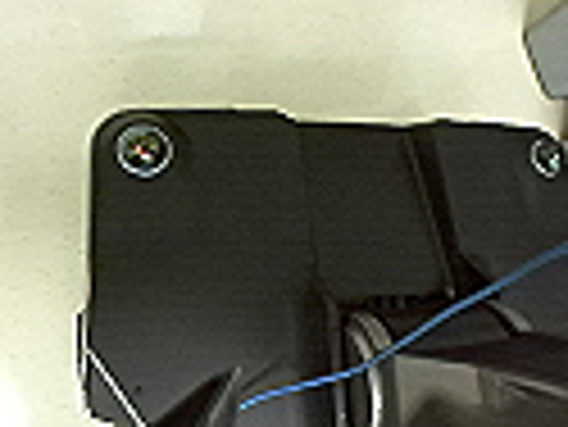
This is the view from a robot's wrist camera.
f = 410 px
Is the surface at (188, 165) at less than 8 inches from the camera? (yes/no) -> No
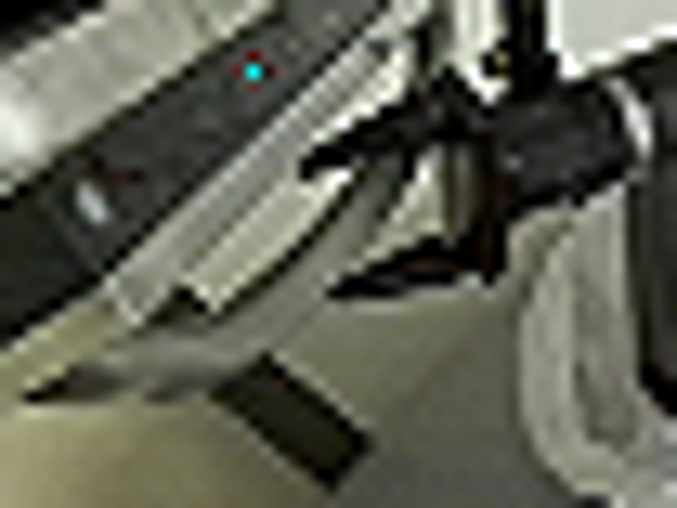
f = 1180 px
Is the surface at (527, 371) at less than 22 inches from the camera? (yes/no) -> No
